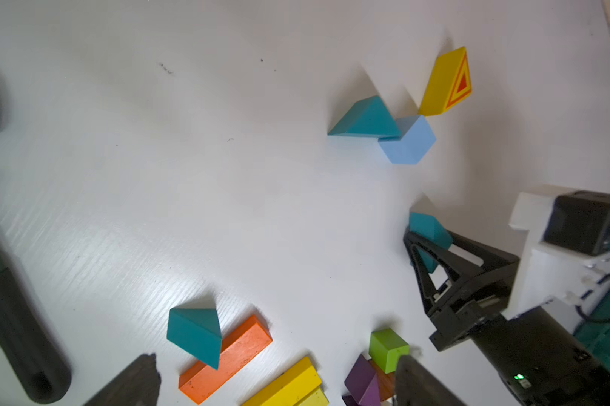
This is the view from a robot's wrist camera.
How distant is the light-blue cube @ (406, 148) from the gripper fingertips, in mm? -> 204 millimetres.
How distant is the orange bar @ (200, 382) from the gripper fingertips, in mm? -> 174 millimetres.
How distant is the teal block @ (366, 120) from the gripper fingertips, in mm? -> 183 millimetres.
